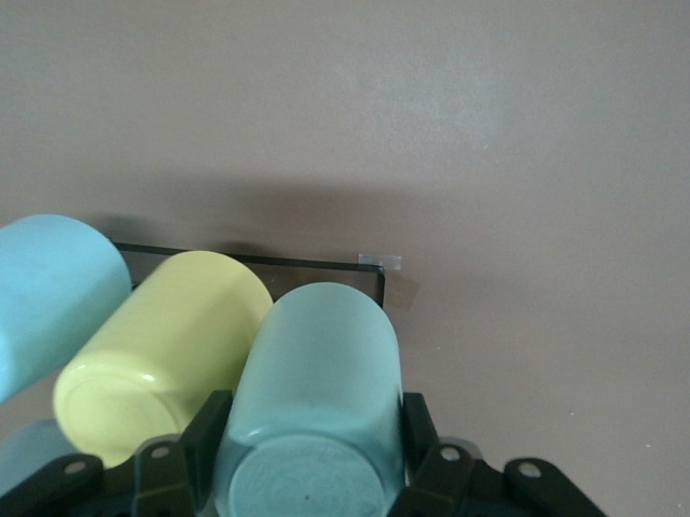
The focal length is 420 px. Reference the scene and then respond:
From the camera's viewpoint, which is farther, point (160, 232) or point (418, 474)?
point (160, 232)

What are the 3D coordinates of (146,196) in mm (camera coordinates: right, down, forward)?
(-143, -45, 295)

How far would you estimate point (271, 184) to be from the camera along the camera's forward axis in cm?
28.9

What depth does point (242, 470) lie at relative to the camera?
117 mm

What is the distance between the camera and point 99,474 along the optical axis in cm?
10.8

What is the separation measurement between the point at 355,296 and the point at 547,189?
0.179 m

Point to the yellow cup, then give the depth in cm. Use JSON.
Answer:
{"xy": [162, 354], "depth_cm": 15.3}

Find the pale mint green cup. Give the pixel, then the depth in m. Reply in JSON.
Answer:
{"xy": [318, 366], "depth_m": 0.135}

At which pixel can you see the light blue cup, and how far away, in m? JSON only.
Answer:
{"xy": [54, 291], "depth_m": 0.179}

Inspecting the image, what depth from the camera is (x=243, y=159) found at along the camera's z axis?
285mm

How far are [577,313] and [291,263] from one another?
213mm

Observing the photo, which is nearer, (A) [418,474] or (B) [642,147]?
(A) [418,474]

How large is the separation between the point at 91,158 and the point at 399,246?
0.737 ft

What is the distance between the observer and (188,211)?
297 millimetres

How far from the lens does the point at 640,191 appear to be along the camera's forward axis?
0.919ft

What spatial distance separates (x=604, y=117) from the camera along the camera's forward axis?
0.882 feet

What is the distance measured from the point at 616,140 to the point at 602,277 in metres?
0.095

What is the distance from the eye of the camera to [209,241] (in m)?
0.302

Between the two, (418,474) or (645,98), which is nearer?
(418,474)

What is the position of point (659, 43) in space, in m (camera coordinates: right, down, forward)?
(0.193, -0.134, 0.256)
